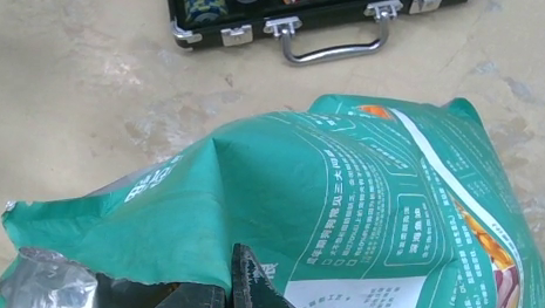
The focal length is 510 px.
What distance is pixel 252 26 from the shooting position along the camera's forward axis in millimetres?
484

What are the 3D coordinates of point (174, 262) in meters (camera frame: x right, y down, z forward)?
(-0.023, 0.025, 0.115)

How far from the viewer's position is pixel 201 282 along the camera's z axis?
0.361 ft

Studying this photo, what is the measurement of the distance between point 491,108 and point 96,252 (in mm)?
444

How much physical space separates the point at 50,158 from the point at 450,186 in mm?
388

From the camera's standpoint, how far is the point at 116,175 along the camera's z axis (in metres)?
0.472

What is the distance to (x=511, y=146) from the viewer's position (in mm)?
482

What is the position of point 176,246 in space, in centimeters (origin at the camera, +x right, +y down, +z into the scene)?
(-2.3, 2.2, 11.7)

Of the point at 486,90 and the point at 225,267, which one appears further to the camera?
the point at 486,90

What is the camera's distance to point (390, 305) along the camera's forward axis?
0.611 feet

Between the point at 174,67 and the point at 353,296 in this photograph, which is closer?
the point at 353,296

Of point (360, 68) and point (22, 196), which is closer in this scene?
point (22, 196)

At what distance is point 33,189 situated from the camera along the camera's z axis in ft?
1.528

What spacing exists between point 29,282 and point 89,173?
29.0 cm

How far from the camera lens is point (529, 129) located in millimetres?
488

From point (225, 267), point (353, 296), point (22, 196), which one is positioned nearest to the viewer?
point (225, 267)

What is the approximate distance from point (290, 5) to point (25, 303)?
0.374 metres

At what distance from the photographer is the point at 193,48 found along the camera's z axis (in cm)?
51.5

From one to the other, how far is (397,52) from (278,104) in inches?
5.08

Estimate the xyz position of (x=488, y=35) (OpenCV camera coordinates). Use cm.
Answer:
(20.9, -11.4, 52.1)

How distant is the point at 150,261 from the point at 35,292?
10.1cm

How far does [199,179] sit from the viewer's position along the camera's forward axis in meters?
0.134

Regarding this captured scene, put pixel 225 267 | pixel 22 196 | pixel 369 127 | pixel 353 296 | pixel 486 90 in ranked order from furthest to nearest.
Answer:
pixel 486 90 > pixel 22 196 > pixel 369 127 > pixel 353 296 > pixel 225 267
